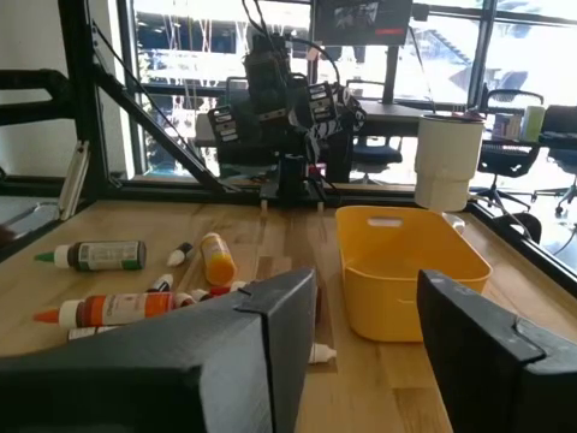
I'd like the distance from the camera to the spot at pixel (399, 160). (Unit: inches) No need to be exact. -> I'd estimate 107 in.
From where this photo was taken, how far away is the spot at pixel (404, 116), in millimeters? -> Somewhere near 1128 mm.
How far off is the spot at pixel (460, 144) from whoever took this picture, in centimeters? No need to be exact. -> Close to 58 cm.
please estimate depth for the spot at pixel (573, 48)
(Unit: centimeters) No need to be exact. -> Looks like 322 cm.
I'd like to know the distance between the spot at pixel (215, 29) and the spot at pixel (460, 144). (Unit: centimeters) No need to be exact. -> 326 cm
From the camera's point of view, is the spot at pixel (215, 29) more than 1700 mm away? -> yep
